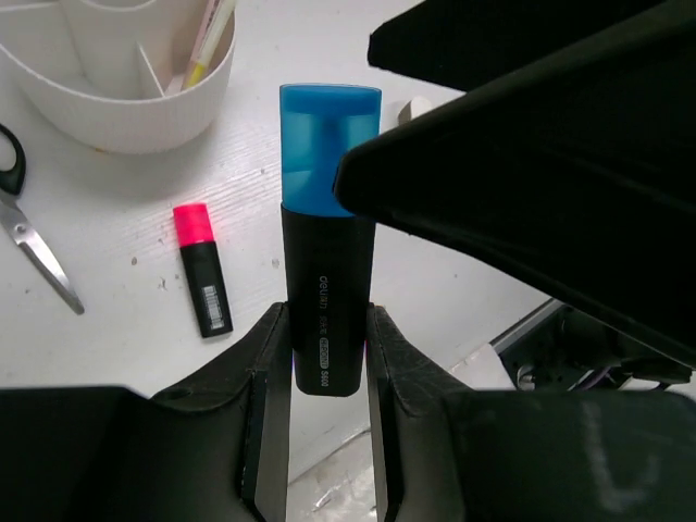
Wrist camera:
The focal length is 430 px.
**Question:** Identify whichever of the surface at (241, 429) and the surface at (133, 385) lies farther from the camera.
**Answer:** The surface at (133, 385)

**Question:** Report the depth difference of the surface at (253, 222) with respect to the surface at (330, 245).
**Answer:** 9.6 inches

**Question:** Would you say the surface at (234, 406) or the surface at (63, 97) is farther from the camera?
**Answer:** The surface at (63, 97)

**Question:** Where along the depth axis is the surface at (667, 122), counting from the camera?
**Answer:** 2.4 inches

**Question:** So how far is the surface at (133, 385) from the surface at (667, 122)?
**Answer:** 13.2 inches

